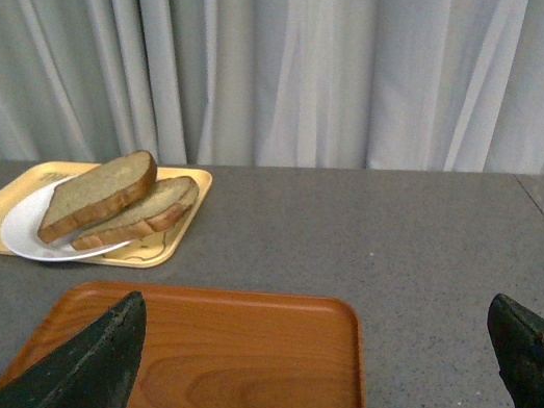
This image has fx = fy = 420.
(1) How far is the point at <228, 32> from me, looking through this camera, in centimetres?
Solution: 58.3
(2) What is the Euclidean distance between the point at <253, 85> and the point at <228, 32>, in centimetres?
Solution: 8.1
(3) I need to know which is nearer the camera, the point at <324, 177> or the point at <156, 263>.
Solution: point at <156, 263>
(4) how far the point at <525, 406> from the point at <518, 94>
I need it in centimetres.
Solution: 59.1
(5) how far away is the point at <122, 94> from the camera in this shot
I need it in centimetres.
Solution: 64.9
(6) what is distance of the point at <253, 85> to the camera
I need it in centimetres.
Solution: 62.1
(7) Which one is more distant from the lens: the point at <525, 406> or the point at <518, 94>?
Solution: point at <518, 94>
